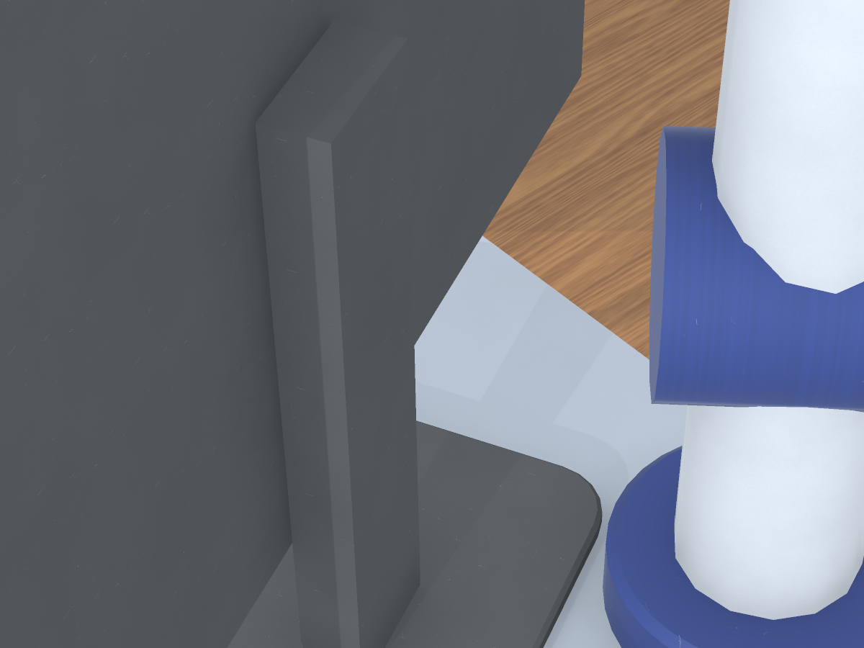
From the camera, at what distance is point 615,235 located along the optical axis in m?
2.361

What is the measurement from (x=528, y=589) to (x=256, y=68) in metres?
0.300

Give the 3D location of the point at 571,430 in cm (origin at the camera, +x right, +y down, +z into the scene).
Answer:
(6.0, 4.6, 93.6)

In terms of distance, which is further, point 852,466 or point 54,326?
point 852,466

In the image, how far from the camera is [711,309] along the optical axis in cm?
69.9

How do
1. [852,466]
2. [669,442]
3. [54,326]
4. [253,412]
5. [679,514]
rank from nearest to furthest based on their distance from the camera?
[54,326] → [253,412] → [852,466] → [679,514] → [669,442]

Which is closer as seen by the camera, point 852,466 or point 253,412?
point 253,412

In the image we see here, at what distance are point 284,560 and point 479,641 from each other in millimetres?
88

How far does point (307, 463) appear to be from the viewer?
747mm

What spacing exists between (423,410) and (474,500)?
6.5 cm

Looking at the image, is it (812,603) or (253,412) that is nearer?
(253,412)

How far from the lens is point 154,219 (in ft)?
1.979

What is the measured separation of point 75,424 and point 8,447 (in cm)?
3.6

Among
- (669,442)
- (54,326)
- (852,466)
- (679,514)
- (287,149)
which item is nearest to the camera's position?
(54,326)

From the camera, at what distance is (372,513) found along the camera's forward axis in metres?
0.778

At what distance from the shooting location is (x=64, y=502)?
1.967ft

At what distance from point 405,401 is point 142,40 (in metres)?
0.243

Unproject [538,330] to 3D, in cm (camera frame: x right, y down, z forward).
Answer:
(4.8, 0.3, 98.0)

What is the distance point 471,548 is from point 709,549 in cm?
11.1

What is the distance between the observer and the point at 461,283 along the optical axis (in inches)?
39.47

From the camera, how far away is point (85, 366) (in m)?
0.588

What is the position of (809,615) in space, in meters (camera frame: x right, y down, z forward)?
(0.143, 0.110, 0.819)

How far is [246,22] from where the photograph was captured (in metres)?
0.624
